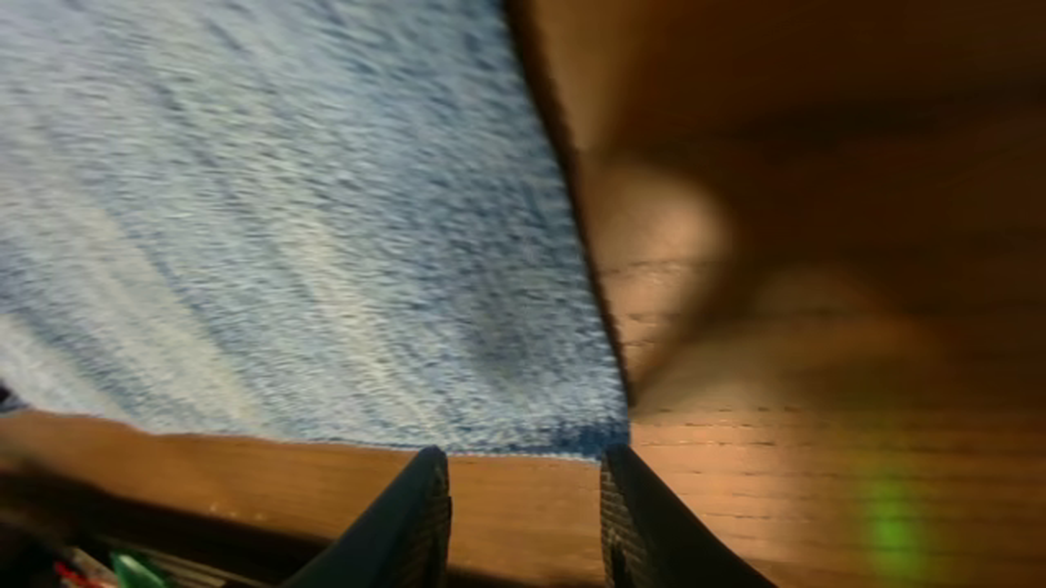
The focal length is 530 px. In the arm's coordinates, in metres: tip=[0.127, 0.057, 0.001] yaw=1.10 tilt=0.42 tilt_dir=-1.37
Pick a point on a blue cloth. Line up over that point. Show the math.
Blue cloth: at (291, 263)
Spot straight below the gripper: (545, 415)
Offset right in the image ≈ -0.054 m
Offset up in the image ≈ 0.024 m
Image right, in the arm's axes = (cos(yaw), sin(yaw)) = (cos(1.10), sin(1.10)) = (0.454, 0.891)
Image up, in the arm's axes = (-sin(yaw), cos(yaw)) = (-0.891, 0.454)
Move = offset right · image right + offset up · image up = -0.054 · (0.454, 0.891) + 0.024 · (-0.891, 0.454) = (-0.046, -0.037) m
Target = tip + move = (0.127, 0.057) + (-0.046, -0.037) = (0.081, 0.020) m
Length of the move = √((-0.046)² + (-0.037)²) = 0.059 m
Lined up before moving (within 0.02 m)? 0.059 ≥ 0.02, so no
